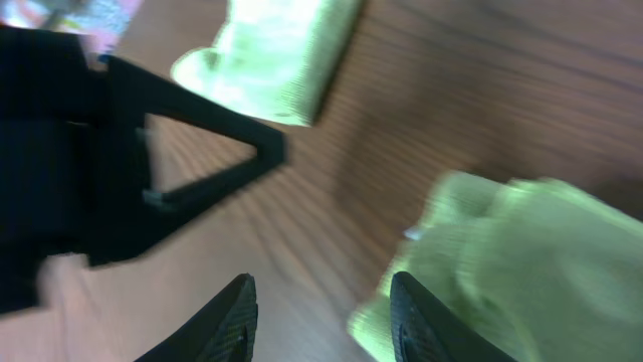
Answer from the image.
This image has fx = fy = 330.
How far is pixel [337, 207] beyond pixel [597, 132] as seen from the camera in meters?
0.071
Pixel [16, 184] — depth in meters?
0.076
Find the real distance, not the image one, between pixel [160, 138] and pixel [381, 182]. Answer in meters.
0.311
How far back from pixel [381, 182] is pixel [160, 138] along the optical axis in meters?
0.191
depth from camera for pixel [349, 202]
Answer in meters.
0.225
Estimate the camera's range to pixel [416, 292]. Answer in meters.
0.078
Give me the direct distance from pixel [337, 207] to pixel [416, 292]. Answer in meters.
0.152
